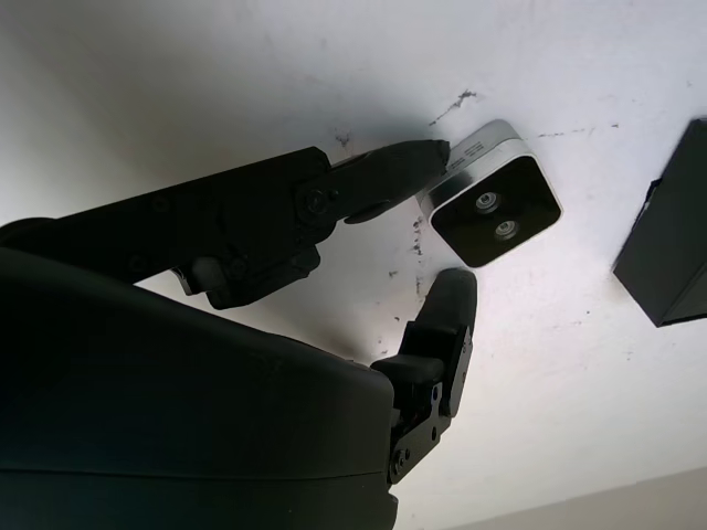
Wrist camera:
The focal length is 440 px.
From where the camera sits, does the point at (526,383) lie nearer than the point at (387,82)?
no
What's the distance from my viewpoint to the point at (305,308)?
21.3 centimeters
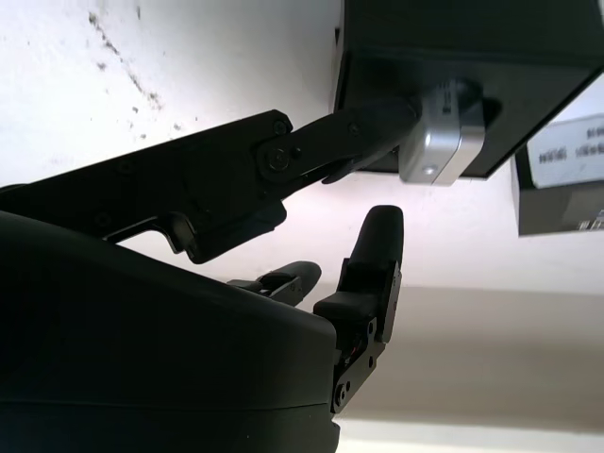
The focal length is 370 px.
From where the camera sits, does the point at (191,51) lie nearer than the point at (580,335)?
yes
What's the distance from my viewpoint to the point at (506,126)?
15.4 centimeters
